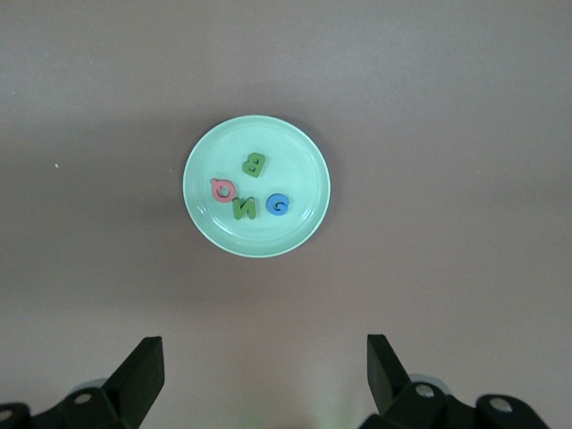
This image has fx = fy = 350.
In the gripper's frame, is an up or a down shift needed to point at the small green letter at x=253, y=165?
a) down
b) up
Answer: b)
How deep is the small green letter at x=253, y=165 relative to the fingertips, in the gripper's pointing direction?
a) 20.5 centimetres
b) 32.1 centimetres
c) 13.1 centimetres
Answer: b)
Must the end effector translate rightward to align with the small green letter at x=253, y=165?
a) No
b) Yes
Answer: a)
